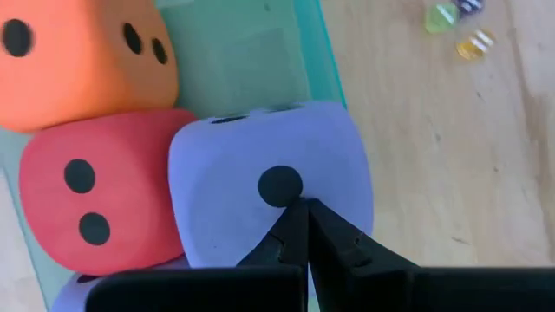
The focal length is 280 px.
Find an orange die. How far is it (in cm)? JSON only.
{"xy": [88, 59], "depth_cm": 13.3}
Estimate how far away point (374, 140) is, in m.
0.191
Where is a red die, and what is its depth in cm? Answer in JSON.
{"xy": [97, 202], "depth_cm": 13.5}
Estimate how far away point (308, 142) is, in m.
0.113
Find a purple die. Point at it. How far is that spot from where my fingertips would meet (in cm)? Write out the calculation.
Where the fingertips would meet: pixel (305, 208), depth: about 11.0 cm
Purple die: pixel (263, 157), depth: about 11.1 cm
Ahead = object depth - fingertip depth = 11.1 - 11.0 = 0.1 cm
Right of the fingertips: about -1.7 cm
Down from the fingertips: about -2.0 cm
Distance = sqrt(ahead^2 + right^2 + down^2) = sqrt(0.1^2 + (-1.7)^2 + (-2.0)^2) = 2.6 cm
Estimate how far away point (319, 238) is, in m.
0.082
